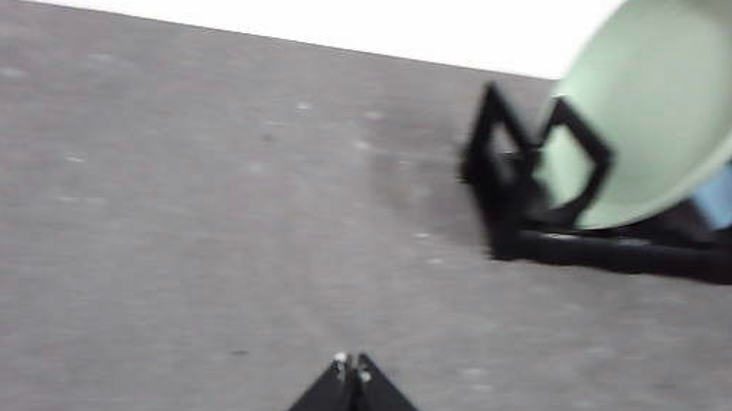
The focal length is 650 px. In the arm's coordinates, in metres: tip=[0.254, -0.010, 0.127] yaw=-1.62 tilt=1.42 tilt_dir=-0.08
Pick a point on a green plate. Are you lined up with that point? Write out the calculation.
Green plate: at (676, 81)
Spot straight below the gripper: below the image
Gap right in the image ~ 0.222 m
Gap up in the image ~ 0.336 m
Image right, in the arm's axes = (cos(yaw), sin(yaw)) = (cos(-1.62), sin(-1.62)) = (-0.049, -0.999)
Image up, in the arm's axes = (-sin(yaw), cos(yaw)) = (0.999, -0.049)
Move = gap right * image right + gap up * image up = 0.222 * (-0.049, -0.999) + 0.336 * (0.999, -0.049) = (0.325, -0.238) m
New position = tip + move = (0.254, -0.010) + (0.325, -0.238) = (0.579, -0.248) m
Length of the move = sqrt(0.325**2 + (-0.238)**2) = 0.403 m
Lined up (within 0.02 m)? 0.403 >= 0.02, so no
